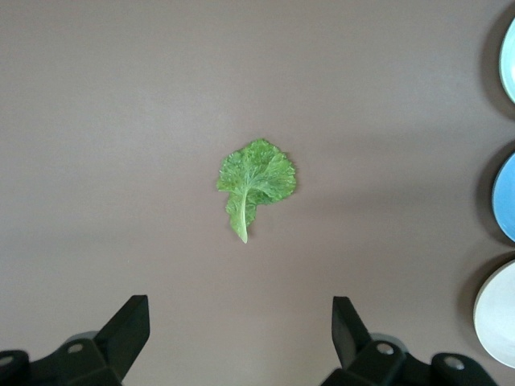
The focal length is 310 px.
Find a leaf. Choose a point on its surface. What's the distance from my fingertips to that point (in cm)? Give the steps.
Where the fingertips would meet: pixel (240, 314), depth ≈ 16.4 cm
Leaf: pixel (258, 172), depth ≈ 51.9 cm
Forward = object depth − fingertip depth = 51.9 − 16.4 = 35.5 cm
Right of the fingertips ≈ 0.8 cm
Down from the fingertips ≈ -10.2 cm
Total distance = √(forward² + right² + down²) = √(35.5² + 0.8² + (-10.2)²) = 36.9 cm
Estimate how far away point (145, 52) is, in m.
0.50
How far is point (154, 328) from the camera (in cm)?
60.8
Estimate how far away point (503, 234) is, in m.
0.53
